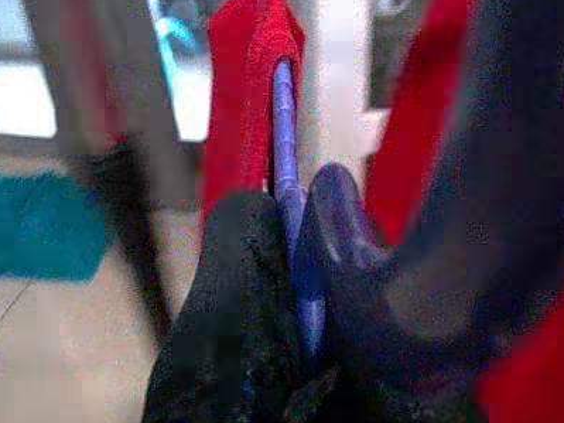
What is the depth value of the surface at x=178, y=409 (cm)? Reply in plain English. It's roughly 6 cm from the lens.
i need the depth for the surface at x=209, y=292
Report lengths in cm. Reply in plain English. The surface at x=209, y=292 sits about 7 cm away.
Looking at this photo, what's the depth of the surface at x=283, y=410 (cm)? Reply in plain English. It's 6 cm away.
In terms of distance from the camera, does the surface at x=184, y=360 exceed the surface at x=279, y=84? no
